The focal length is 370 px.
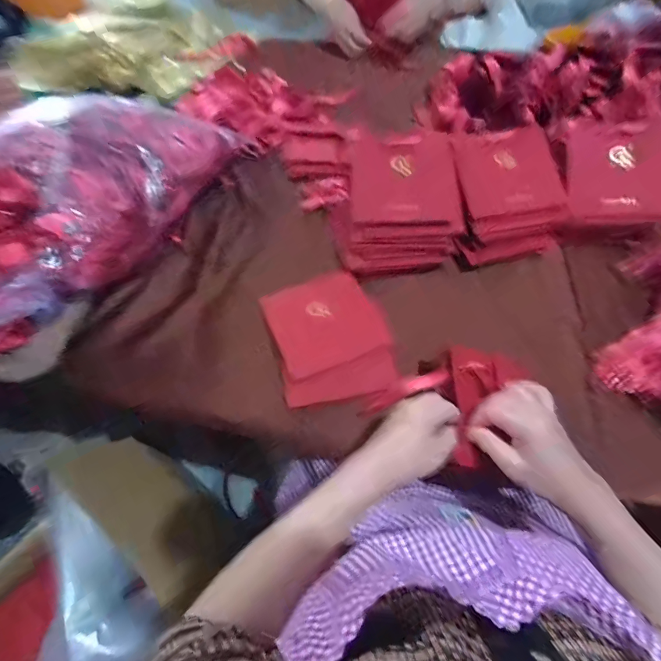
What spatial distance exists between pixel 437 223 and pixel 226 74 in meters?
0.557

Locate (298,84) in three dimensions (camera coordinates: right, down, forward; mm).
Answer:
(-90, -684, 1041)

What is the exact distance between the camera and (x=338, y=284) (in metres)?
0.525

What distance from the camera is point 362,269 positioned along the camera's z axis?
55.1 cm

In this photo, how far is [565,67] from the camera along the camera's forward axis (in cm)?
66.1

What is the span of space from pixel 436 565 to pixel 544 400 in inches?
8.32

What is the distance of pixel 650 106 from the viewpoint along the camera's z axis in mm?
676

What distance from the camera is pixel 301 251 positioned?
60.6cm

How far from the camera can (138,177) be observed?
0.548m

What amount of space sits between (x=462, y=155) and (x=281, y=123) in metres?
0.339

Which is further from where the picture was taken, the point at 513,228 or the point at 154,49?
the point at 154,49

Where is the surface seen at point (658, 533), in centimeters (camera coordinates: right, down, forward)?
(49.4, 30.7, 56.4)

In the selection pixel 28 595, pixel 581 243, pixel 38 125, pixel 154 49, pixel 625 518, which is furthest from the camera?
pixel 154 49

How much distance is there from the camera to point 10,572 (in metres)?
0.719

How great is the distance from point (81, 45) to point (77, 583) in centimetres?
102.1

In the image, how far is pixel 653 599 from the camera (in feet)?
0.975

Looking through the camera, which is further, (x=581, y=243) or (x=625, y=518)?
(x=581, y=243)

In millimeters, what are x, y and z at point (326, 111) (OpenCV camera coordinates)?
(-9, -440, 752)

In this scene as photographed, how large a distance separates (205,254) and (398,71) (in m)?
0.685

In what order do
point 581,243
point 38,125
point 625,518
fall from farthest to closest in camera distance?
1. point 581,243
2. point 38,125
3. point 625,518

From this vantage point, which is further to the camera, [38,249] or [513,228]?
[513,228]

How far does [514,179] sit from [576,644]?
20.90 inches

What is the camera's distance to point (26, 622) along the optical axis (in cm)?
71.3
